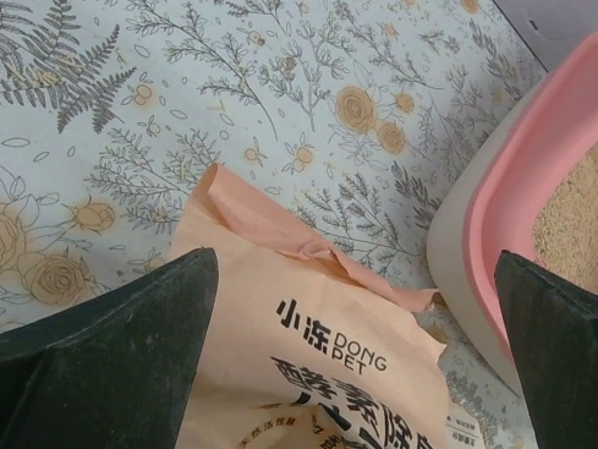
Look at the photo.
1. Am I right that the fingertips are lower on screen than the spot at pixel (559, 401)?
no
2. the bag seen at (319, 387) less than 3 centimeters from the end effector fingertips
no
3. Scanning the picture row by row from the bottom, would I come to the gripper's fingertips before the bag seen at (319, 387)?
no
